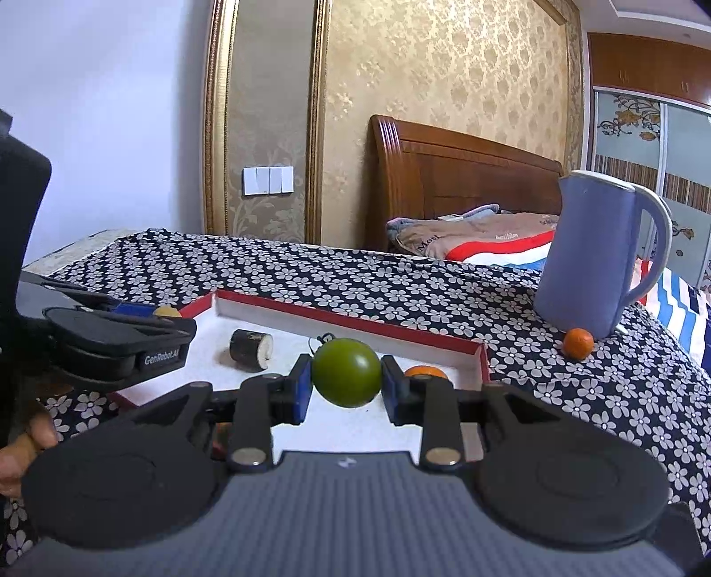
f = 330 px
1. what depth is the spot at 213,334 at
36 centimetres
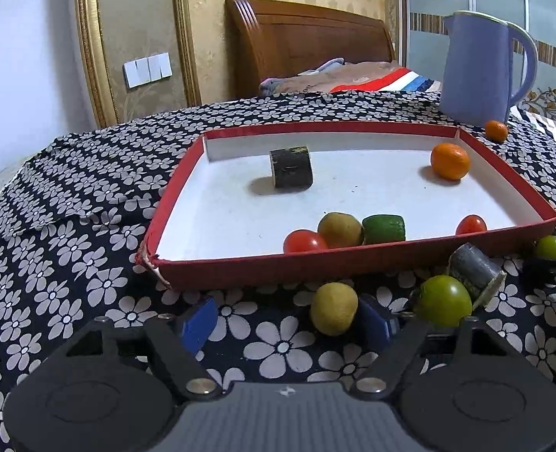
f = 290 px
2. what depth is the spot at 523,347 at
11 centimetres
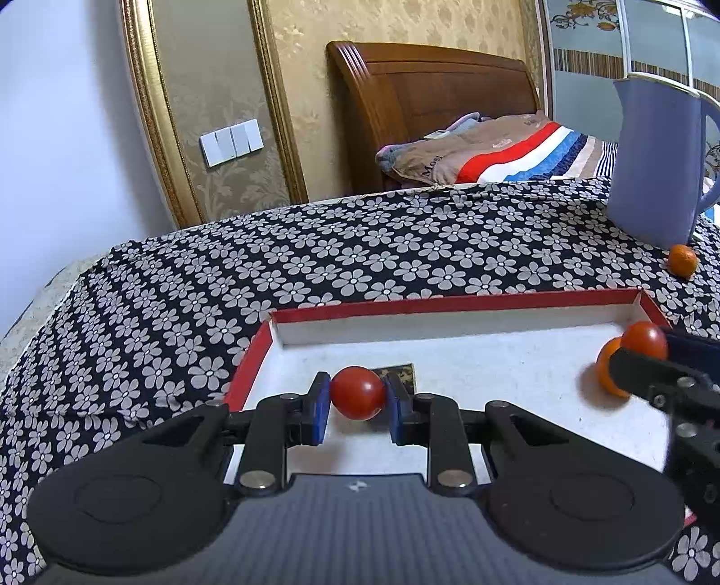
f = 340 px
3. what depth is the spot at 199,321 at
32 centimetres
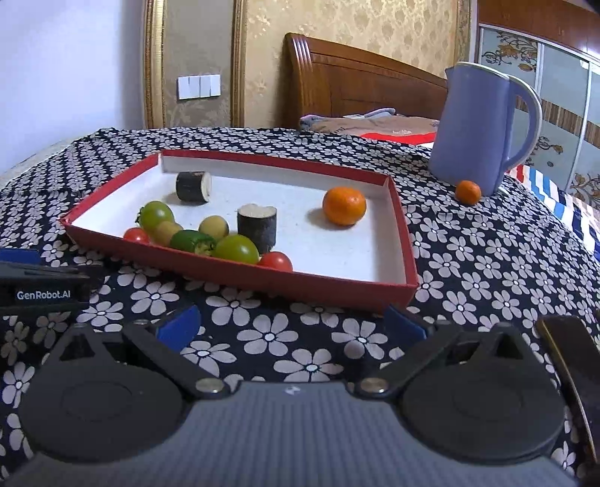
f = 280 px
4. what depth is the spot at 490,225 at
31 centimetres
